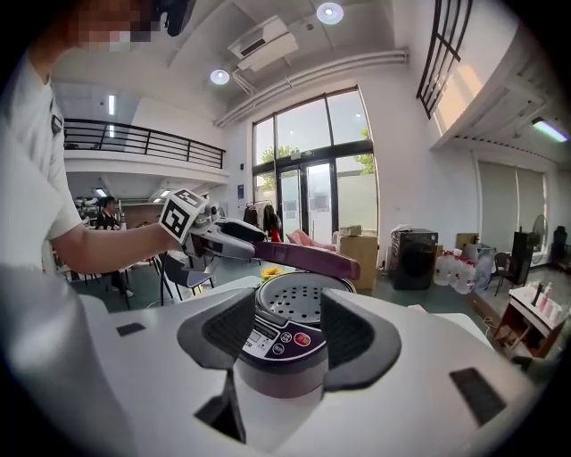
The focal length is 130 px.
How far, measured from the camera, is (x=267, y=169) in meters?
3.956

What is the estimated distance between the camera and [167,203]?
0.196 meters

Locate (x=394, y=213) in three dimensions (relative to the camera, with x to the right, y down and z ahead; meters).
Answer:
(2.157, -0.198, 2.262)

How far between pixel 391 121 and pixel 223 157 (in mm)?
5262

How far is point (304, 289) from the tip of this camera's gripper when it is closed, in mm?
344

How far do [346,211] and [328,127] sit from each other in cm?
225.1

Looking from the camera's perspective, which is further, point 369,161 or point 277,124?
point 277,124

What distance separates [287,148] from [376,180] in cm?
254.6

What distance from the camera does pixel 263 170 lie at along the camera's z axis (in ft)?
13.223

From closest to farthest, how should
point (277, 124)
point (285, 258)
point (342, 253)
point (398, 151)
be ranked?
point (285, 258), point (342, 253), point (398, 151), point (277, 124)

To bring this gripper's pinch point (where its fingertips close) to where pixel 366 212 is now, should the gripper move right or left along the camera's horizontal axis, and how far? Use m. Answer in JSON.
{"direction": "right", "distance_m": 1.806}

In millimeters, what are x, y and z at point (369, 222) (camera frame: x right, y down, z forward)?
(1880, -23, 2761)

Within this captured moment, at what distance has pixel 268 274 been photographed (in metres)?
0.579

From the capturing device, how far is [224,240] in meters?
0.223

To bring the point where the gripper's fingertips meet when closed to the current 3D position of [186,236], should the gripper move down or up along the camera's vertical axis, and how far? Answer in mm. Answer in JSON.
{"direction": "up", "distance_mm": 29}

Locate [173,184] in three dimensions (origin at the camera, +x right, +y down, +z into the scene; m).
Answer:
(-4.266, -1.492, 4.130)

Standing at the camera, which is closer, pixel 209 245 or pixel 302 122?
pixel 209 245

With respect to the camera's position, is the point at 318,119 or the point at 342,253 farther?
the point at 318,119

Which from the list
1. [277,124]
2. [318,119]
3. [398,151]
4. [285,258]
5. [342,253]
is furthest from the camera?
[277,124]

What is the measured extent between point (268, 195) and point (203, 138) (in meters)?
3.097

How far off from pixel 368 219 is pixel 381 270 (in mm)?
1149

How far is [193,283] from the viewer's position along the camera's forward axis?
126.1cm

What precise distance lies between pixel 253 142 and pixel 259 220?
9.134ft

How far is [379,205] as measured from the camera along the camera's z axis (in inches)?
95.17

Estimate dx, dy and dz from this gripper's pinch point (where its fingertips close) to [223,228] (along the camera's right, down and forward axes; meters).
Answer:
(-0.129, -0.042, 0.170)

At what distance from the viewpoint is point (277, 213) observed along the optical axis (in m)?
3.910

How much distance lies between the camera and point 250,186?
4.191m
